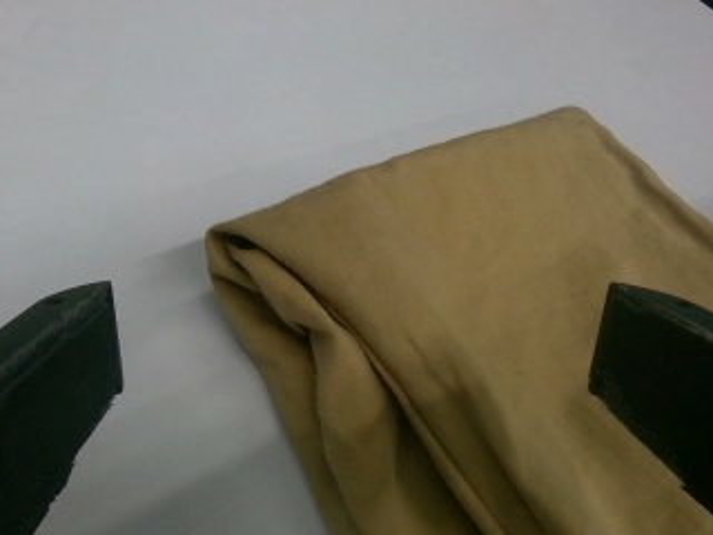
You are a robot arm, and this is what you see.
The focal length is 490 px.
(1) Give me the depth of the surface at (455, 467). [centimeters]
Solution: I'd estimate 10.8 cm.
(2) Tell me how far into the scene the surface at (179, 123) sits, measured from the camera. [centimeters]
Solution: Approximately 16.6 cm.
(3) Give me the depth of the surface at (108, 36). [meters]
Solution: The camera is 0.178 m from the surface at (108, 36).
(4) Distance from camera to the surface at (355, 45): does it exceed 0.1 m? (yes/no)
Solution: yes
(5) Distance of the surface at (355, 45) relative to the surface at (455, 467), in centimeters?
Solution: They're about 19.2 cm apart.
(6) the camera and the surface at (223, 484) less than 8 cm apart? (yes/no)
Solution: no
